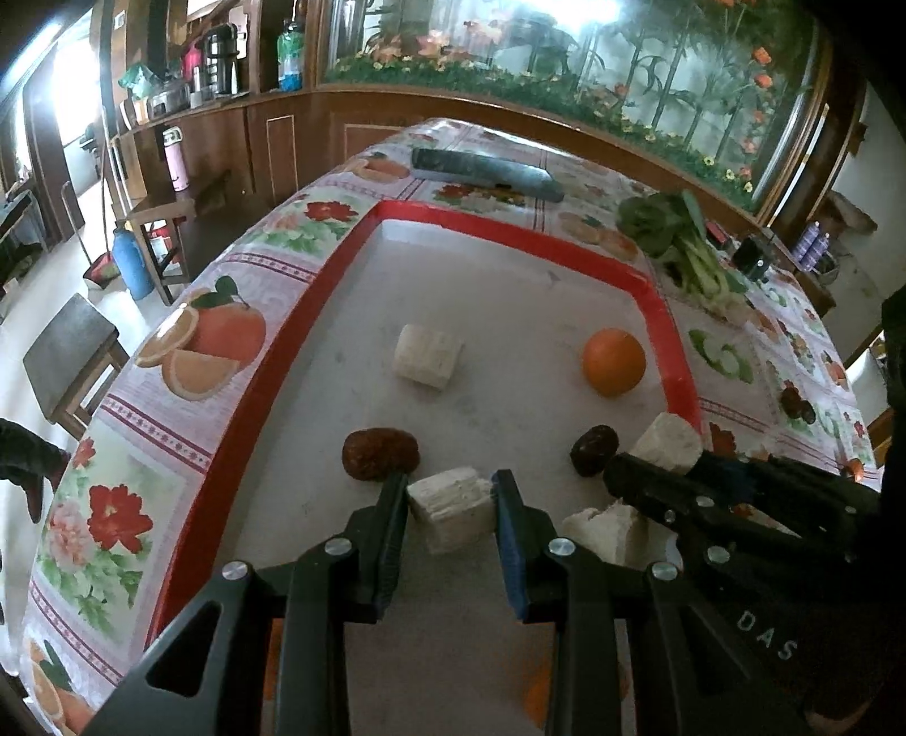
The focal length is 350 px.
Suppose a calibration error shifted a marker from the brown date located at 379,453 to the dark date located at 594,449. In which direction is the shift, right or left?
right
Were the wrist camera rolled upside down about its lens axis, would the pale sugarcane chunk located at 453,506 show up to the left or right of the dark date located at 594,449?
right
